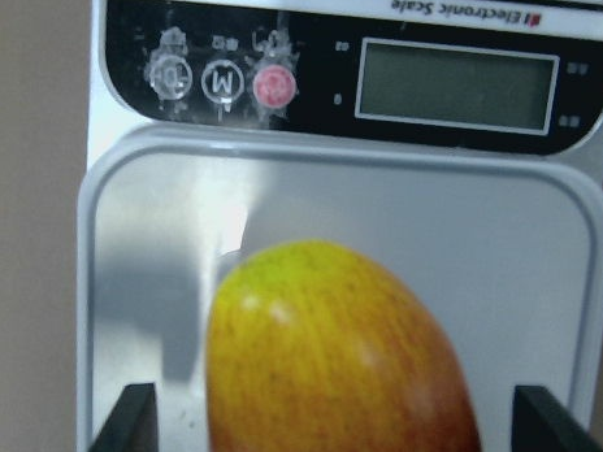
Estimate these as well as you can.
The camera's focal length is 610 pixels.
**Between the small digital scale at (503, 233) and pixel (480, 392), how far is it in metres? Number only.**
0.048

**Give me the depth of the mango at (341, 389). Report lengths in metres. Number only.**
0.116

**Report the depth value at pixel (459, 98). Report lengths in metres. Number only.**
0.166

